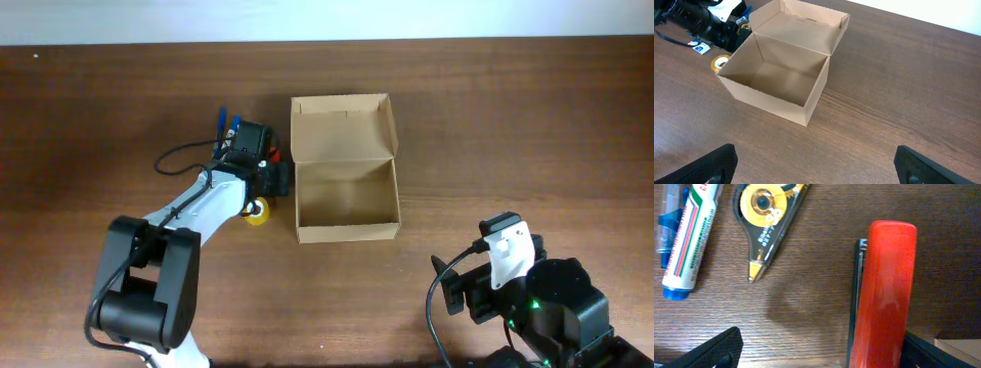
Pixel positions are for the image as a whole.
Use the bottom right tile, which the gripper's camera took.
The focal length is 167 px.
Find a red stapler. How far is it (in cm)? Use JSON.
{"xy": [885, 291], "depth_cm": 7.2}
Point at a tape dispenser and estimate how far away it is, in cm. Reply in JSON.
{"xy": [769, 217], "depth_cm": 10.4}
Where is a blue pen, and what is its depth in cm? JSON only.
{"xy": [665, 230], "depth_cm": 10.8}
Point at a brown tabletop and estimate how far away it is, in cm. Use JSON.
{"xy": [802, 301], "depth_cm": 11.7}
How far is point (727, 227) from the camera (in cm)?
11.8
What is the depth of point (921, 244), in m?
0.115
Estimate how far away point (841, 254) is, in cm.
11.6
